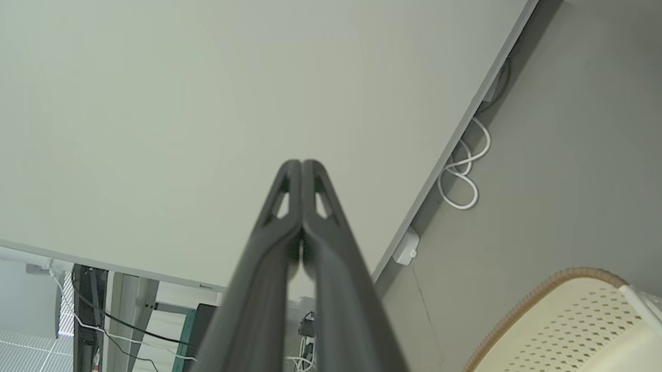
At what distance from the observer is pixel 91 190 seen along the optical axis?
30.44 inches

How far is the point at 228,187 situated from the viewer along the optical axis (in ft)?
2.66

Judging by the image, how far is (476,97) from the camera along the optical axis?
760mm

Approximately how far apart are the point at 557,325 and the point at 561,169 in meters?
0.28

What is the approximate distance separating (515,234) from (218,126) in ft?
1.99

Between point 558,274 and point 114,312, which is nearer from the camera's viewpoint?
point 558,274

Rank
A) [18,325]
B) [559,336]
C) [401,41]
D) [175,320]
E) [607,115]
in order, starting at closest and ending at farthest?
[559,336] → [607,115] → [401,41] → [18,325] → [175,320]

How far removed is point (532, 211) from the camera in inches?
26.30

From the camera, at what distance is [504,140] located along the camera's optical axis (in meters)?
0.77

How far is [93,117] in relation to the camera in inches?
26.84

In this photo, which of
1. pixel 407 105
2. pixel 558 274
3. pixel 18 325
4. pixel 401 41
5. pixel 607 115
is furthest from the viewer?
pixel 18 325

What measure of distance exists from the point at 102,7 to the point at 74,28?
68 millimetres

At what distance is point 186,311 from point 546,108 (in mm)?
2063

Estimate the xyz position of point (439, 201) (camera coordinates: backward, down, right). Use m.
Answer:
(-0.941, 0.037, 0.270)

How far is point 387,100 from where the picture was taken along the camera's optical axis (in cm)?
73.9

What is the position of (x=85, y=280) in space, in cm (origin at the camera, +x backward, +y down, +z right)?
(-106.1, 28.9, -74.2)

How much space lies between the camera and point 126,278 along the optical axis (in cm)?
116.5

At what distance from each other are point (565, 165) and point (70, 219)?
1.03 meters

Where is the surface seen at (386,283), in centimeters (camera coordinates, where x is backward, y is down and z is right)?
(-110.6, 28.2, 15.9)

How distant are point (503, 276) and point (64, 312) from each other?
51.33 inches

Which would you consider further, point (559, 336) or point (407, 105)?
point (407, 105)

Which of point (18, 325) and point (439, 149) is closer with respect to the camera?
point (439, 149)

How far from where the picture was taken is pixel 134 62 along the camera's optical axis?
63.3 cm
